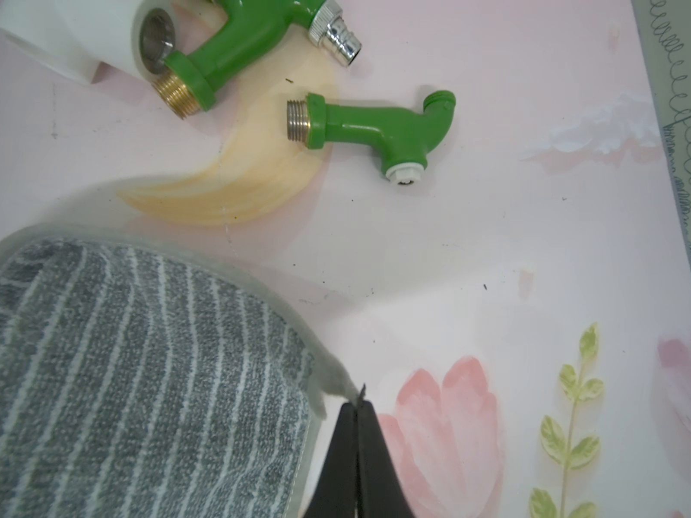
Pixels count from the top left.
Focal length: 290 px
what depth is the dishcloth at (122, 381) at
Use m.
around 0.144 m

How much distance separates the camera from pixel (191, 203)? Use m.
around 0.166 m

So how far away from us is pixel (614, 377) in this picture? Use m.
around 0.215 m

